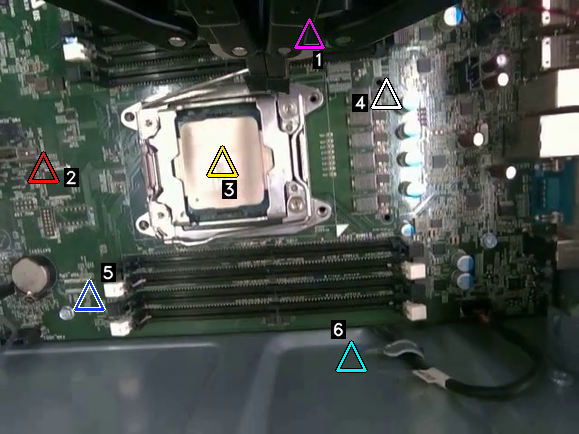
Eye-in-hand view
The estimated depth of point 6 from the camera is 0.174 metres.
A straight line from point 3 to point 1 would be 0.085 metres long.
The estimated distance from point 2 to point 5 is 0.074 metres.
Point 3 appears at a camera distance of 0.177 metres.
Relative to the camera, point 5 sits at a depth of 0.200 metres.
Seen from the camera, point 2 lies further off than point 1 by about 0.086 metres.
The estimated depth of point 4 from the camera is 0.175 metres.
